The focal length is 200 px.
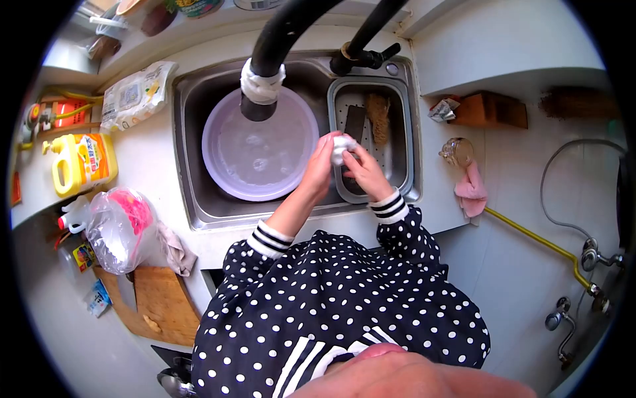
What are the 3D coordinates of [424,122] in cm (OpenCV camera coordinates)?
(27.2, -21.3, 45.8)

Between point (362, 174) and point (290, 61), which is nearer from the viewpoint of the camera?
point (362, 174)

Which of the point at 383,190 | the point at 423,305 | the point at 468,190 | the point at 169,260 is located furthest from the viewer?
the point at 468,190

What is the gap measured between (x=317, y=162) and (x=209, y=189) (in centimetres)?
39.0

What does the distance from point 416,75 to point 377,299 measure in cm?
53.1

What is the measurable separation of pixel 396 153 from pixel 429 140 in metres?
0.110

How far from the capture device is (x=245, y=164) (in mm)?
571

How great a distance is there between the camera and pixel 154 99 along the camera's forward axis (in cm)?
28.0

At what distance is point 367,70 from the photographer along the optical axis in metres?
0.438

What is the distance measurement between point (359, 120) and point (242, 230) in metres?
0.438

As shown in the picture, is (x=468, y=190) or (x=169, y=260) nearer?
(x=169, y=260)

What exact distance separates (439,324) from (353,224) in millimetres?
343

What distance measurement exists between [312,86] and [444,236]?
2.396ft

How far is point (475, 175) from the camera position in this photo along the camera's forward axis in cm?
45.6

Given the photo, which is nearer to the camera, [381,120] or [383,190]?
[383,190]

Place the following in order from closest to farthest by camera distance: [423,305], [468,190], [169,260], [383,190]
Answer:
[423,305], [383,190], [169,260], [468,190]

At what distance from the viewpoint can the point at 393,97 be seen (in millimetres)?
499

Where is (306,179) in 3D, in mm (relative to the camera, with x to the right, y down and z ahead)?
(-27, -40, 347)

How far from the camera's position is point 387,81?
0.450 metres

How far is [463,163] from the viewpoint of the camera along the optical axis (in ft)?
1.509

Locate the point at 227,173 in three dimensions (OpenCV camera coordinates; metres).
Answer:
(-0.281, -0.087, 0.552)

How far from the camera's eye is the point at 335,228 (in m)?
0.481

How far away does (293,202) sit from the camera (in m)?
0.343
